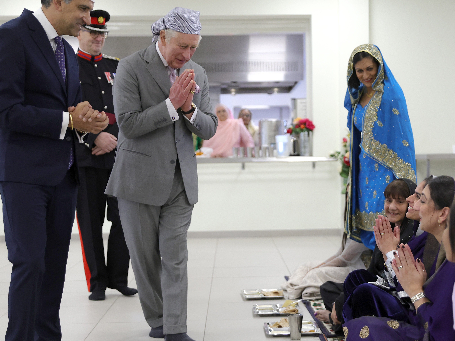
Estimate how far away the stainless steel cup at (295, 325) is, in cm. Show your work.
Edge pixels: (295, 313), (295, 339)
Real size ~ 12.4 cm
Size in pixels = 339 - 313 = 26 px
Focal length ~ 510 px
Distance from the camera = focal length * real size / size in pixels = 510 * 12.4 / 26 = 243.2 cm
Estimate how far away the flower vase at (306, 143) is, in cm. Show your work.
Edge pixels: (305, 131), (305, 156)
Real size ~ 28.2 cm
Size in pixels = 156 - 131 = 25 px
Distance from the camera = focal length * real size / size in pixels = 510 * 28.2 / 25 = 575.3 cm
